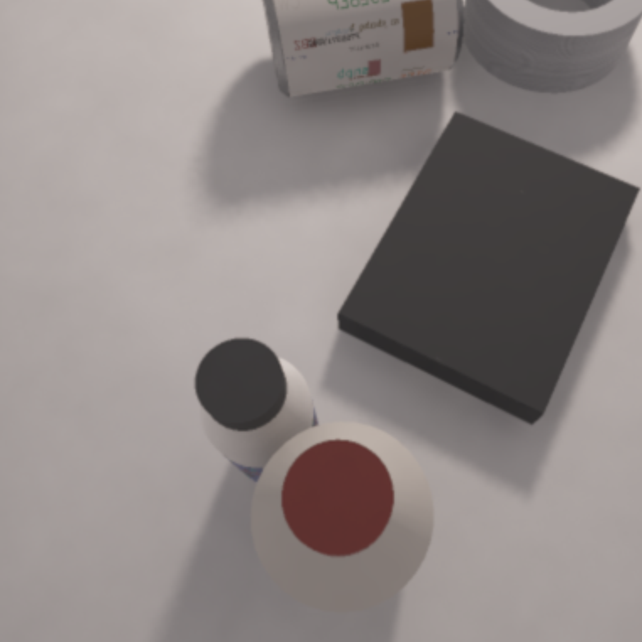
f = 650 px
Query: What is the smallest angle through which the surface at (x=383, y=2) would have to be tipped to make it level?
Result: Around 36°.
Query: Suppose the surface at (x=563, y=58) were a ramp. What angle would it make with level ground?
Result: Around 90°.
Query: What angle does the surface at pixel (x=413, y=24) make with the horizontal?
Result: Around 57°.
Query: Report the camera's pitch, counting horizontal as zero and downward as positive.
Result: Around 68°.
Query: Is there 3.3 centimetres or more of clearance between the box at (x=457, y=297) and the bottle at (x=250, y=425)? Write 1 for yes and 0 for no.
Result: 1
